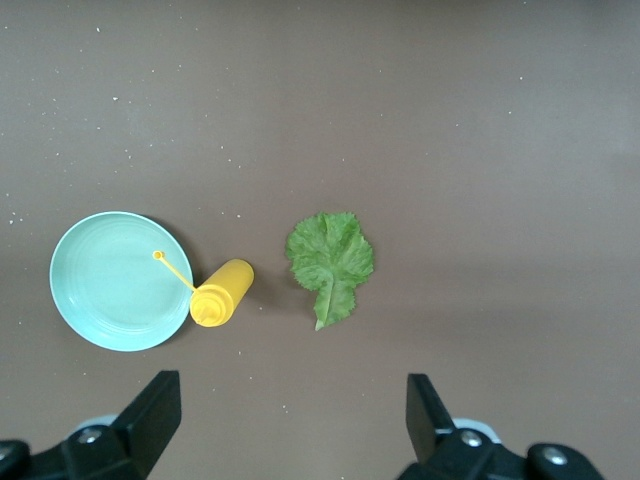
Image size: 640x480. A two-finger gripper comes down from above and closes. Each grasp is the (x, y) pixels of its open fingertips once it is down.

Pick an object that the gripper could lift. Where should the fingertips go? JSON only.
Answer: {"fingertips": [[194, 279], [240, 319]]}

